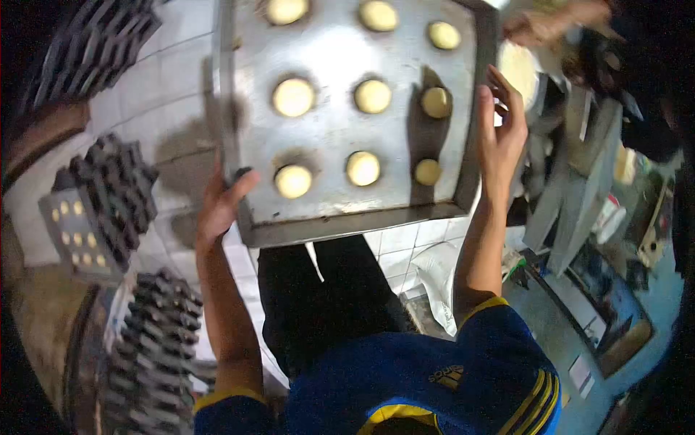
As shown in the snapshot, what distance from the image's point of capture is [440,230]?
1642 millimetres

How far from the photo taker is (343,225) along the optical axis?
1.266 feet

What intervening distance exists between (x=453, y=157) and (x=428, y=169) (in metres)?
0.065

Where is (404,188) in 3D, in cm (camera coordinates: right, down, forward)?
(10.9, -6.2, 41.7)

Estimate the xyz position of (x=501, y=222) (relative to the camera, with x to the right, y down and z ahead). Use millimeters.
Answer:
(228, 3, 276)

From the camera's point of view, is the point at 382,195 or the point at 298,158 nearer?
the point at 298,158

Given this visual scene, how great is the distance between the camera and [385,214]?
0.435 m

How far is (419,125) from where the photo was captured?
35.2cm

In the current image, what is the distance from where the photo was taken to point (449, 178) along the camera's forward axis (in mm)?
434

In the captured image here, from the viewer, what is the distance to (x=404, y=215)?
45.1 cm

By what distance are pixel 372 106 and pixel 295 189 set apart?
0.172 meters

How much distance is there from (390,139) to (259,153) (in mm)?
214

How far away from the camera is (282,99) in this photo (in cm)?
26.7

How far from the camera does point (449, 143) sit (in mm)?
392

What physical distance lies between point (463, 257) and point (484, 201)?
0.115 meters

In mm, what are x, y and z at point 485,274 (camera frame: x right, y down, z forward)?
(230, 89, 315)

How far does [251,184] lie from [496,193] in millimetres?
329

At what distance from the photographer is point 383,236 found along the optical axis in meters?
1.496

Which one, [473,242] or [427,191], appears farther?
[427,191]

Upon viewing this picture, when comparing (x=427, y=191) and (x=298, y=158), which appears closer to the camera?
(x=298, y=158)

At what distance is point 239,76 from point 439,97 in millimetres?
315
